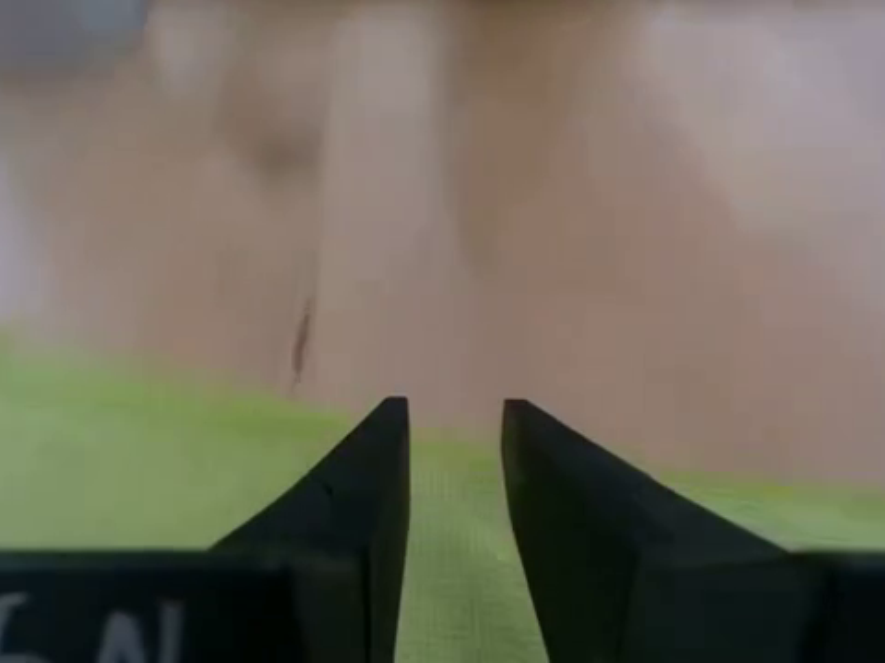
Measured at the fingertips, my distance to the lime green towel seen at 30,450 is 4.1 in.
